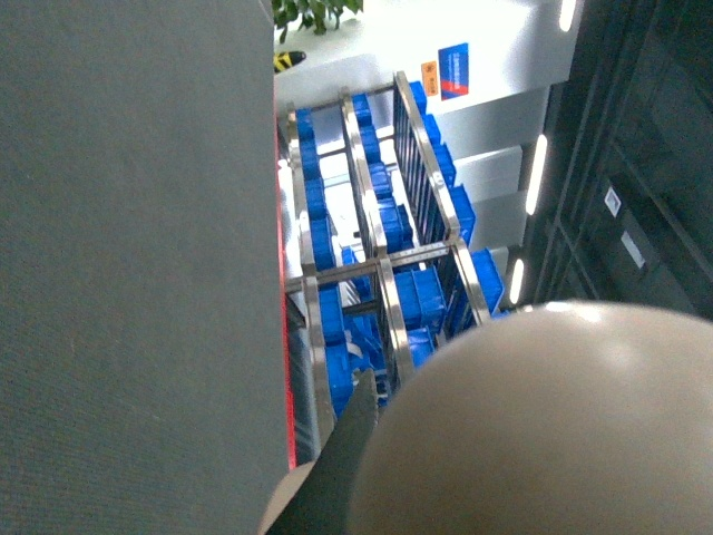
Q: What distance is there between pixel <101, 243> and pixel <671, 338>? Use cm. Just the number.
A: 31.6
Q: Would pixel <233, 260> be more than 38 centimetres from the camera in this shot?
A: Yes.
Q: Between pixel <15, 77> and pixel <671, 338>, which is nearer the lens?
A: pixel <671, 338>
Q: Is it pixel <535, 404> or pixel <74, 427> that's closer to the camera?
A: pixel <535, 404>
